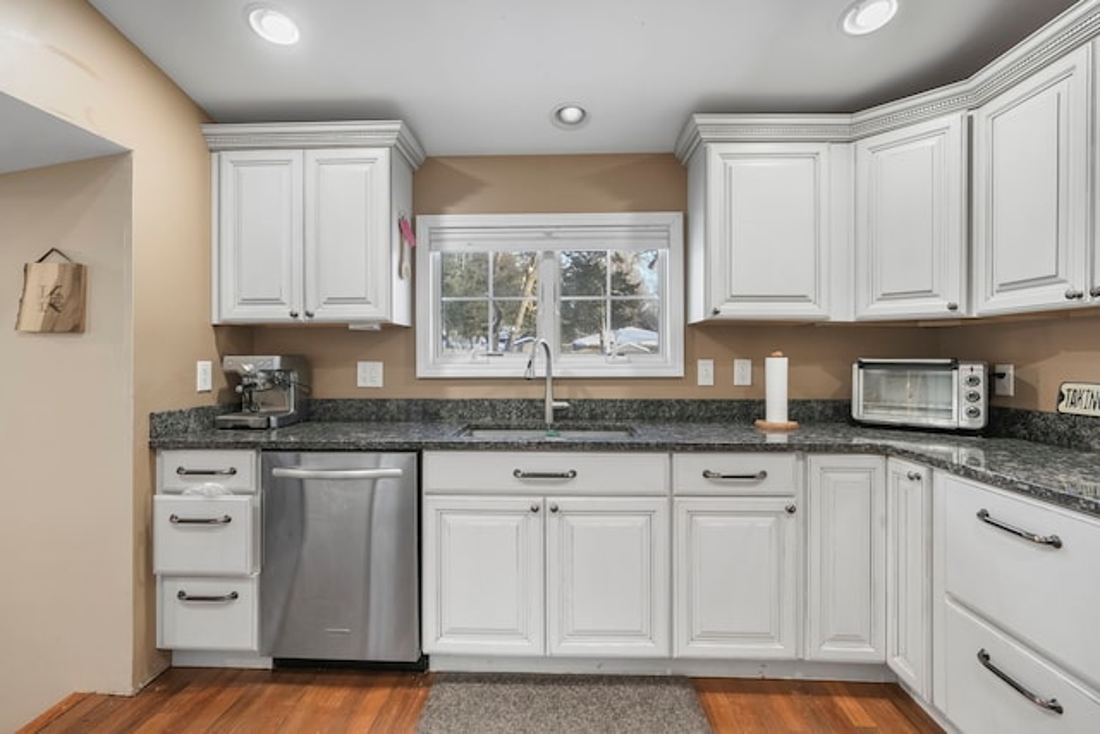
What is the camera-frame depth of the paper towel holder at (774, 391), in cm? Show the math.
Edge pixels: (772, 352), (783, 432)
Physical size across the line of sight ≈ 34.0 cm
Size in the image = √((783 − 772)² + (432 − 352)²) = 81 px
Focal length ≈ 520 px
Depth = focal length × physical size ÷ size in the image = 520 × 34.0 ÷ 81 = 218.3 cm
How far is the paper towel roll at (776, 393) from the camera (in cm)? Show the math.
Edge pixels: (776, 353), (776, 424)
Physical size across the line of sight ≈ 30.1 cm
Size in the image = 424 − 353 = 71 px
Depth = focal length × physical size ÷ size in the image = 520 × 30.1 ÷ 71 = 220.5 cm
